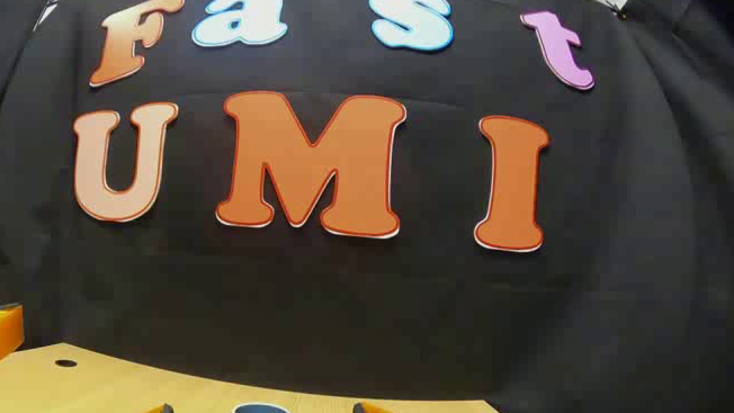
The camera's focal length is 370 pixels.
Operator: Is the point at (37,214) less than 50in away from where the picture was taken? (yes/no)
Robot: yes
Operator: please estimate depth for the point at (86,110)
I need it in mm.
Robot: 622mm
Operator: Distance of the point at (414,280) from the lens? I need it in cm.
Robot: 68.5cm
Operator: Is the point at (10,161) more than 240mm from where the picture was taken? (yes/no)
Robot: yes
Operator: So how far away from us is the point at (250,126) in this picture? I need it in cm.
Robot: 64.7cm
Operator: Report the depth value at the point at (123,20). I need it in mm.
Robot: 642mm
